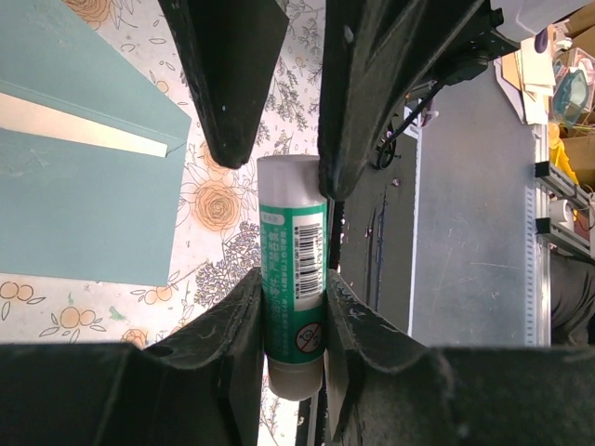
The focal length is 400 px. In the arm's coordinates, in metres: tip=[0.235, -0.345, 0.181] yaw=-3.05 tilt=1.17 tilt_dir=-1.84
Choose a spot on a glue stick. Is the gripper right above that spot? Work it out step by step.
Glue stick: at (294, 237)
Where the gripper would land: (144, 284)
Gap right in the picture: about -0.026 m, ignoring height (the point only appears right of the landing spot because of the viewpoint)
Gap up in the picture: about 0.009 m
Picture right, in the arm's axes = (cos(yaw), sin(yaw)) = (cos(-3.05), sin(-3.05)) = (-0.996, -0.091)
Picture up, in the arm's axes = (-sin(yaw), cos(yaw)) = (0.091, -0.996)
Move = gap right * picture right + gap up * picture up = -0.026 * (-0.996, -0.091) + 0.009 * (0.091, -0.996) = (0.027, -0.007) m
Goal = tip + move = (0.235, -0.345) + (0.027, -0.007) = (0.262, -0.352) m
Length of the move = sqrt(0.027^2 + (-0.007)^2) = 0.028 m
Lined up (within 0.02 m)? 0.028 >= 0.02, so no
